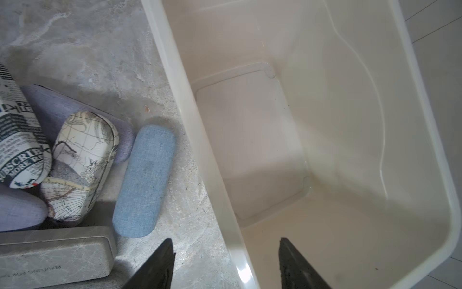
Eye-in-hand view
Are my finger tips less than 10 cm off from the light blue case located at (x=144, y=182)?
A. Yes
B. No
B.
